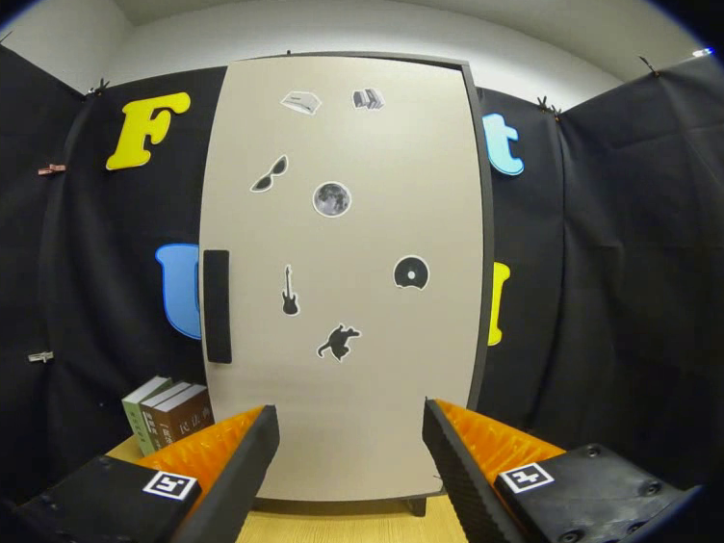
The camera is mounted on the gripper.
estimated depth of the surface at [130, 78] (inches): 30.1
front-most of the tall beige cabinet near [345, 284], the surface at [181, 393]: tall beige cabinet near [345, 284]
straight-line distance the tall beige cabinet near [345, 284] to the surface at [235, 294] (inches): 5.4
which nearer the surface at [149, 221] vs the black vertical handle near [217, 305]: black vertical handle near [217, 305]
